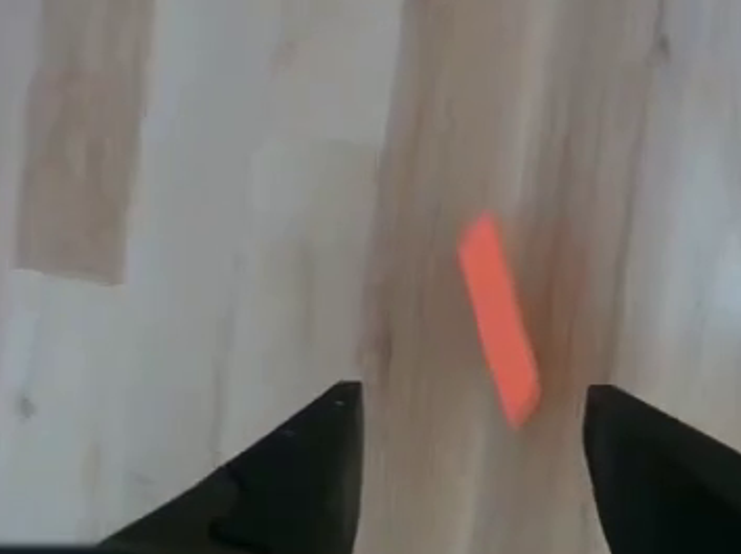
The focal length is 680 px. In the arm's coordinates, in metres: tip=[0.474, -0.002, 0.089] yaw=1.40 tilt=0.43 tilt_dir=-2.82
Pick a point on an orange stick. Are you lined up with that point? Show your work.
Orange stick: at (509, 356)
Spot straight below the gripper: (515, 363)
Error right in the picture ≈ -0.002 m
Error up in the picture ≈ 0.002 m
Picture right, in the arm's axes = (cos(yaw), sin(yaw)) = (cos(1.40), sin(1.40)) = (0.170, 0.985)
Picture up, in the arm's axes = (-sin(yaw), cos(yaw)) = (-0.985, 0.170)
Move = error right × picture right + error up × picture up = -0.002 × (0.170, 0.985) + 0.002 × (-0.985, 0.170) = (-0.002, -0.002) m
Goal = tip + move = (0.474, -0.002) + (-0.002, -0.002) = (0.472, -0.004) m
Length of the move = √((-0.002)² + (-0.002)²) = 0.003 m
Lined up (within 0.02 m)? 0.003 < 0.02, so yes
